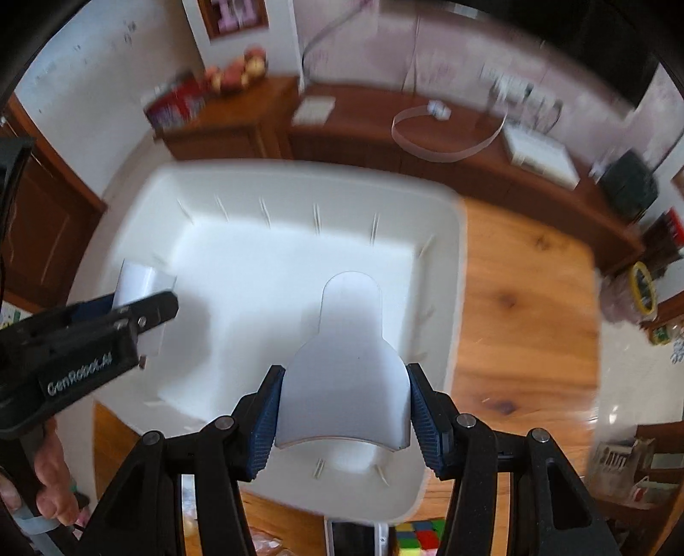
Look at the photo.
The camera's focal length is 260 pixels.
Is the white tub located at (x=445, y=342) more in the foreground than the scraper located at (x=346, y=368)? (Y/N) N
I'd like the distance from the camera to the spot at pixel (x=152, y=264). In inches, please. ~9.2 inches
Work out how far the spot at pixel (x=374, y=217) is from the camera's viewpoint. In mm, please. ~224 millimetres
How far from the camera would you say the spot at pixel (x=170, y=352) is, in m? ~0.229 metres
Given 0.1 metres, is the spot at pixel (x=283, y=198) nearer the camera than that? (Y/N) N
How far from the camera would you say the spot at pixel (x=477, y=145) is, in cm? ~70.2 centimetres
